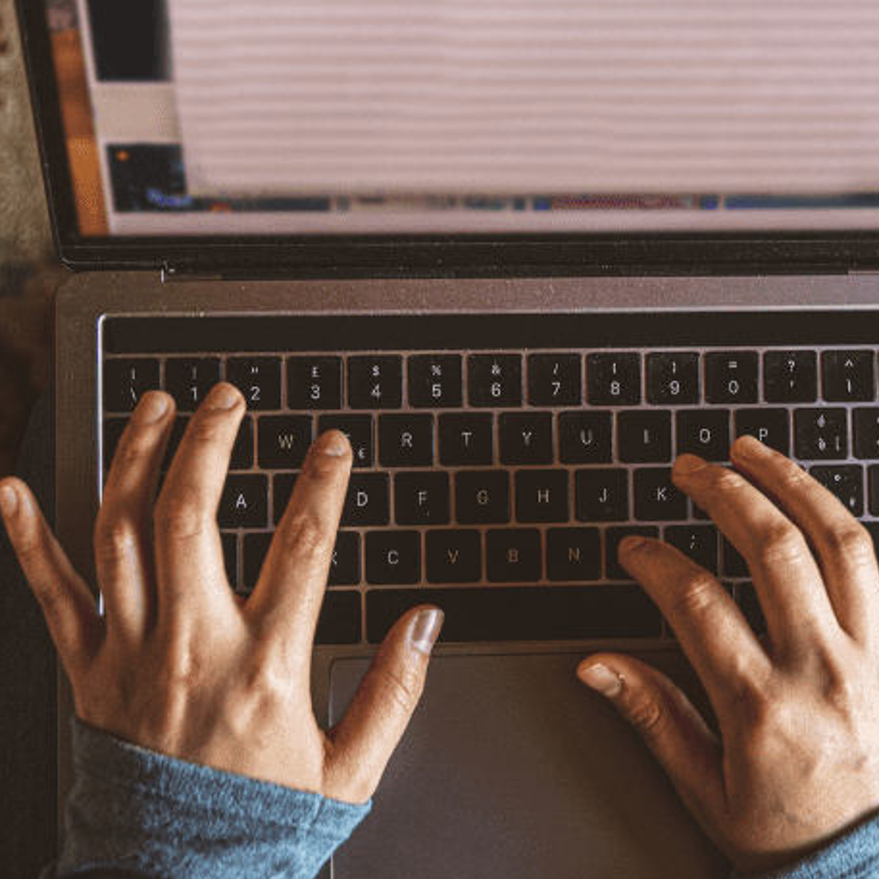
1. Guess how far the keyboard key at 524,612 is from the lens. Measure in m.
0.488
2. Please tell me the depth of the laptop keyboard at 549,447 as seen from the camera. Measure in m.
0.491
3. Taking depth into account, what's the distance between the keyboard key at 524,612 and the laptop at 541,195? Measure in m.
0.132
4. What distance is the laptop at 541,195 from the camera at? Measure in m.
0.480
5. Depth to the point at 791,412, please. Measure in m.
0.494
